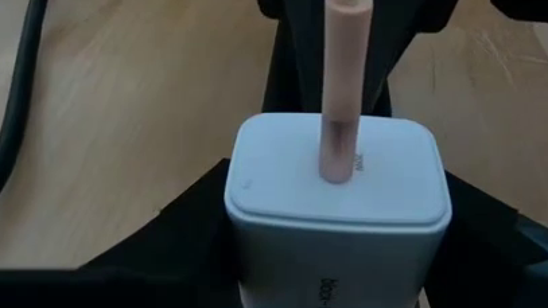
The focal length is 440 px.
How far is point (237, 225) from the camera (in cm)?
7.8
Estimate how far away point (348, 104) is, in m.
0.075
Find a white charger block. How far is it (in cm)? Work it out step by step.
Location: (338, 240)
Edges: (232, 220), (444, 230)
Size in the image = sqrt((444 - 232)**2 + (230 - 220)**2) = 212 px
Physical size ~ 3.7 cm
Distance = focal length * physical size / size in the image = 440 * 3.7 / 212 = 7.7 cm
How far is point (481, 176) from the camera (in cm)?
19.6
